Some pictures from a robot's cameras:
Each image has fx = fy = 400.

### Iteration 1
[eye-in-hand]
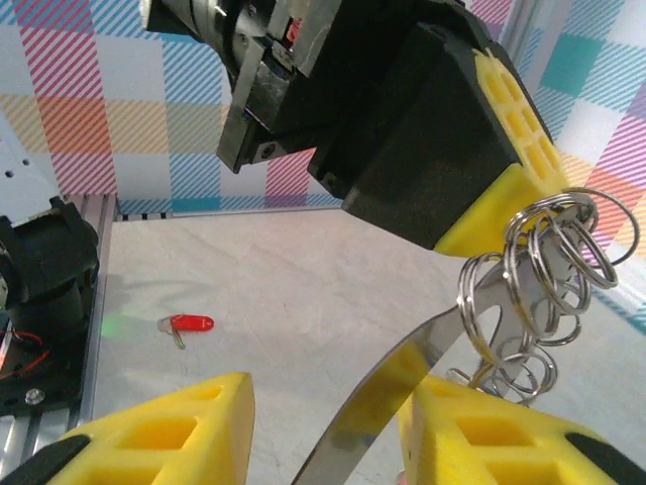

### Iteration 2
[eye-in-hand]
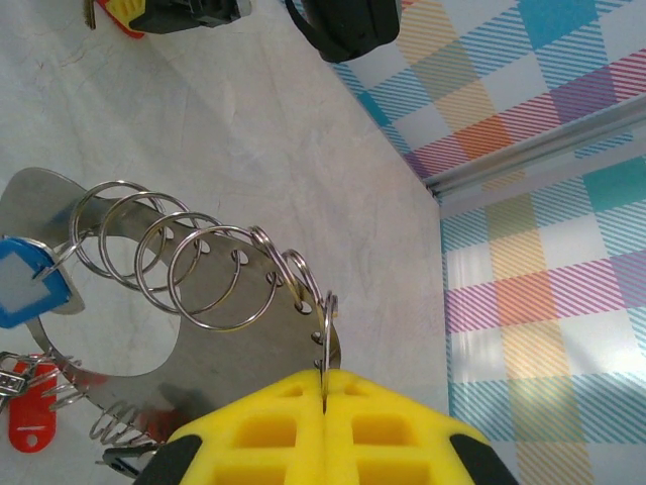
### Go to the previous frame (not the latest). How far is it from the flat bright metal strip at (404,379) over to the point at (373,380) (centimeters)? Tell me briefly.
Best guess: 0.7cm.

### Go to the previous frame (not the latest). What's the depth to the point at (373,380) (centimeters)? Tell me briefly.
It's 7.7cm away.

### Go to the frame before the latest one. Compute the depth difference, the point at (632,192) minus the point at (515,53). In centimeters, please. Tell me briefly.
Depth difference is -16.0cm.

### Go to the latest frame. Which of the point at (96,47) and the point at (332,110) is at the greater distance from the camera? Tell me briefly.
I think the point at (332,110).

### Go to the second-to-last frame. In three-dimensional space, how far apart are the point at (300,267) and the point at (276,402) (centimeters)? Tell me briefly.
Somewhere around 22.7cm.

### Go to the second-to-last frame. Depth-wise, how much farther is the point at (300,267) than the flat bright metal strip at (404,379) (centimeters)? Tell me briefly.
Roughly 50.5cm farther from the camera.

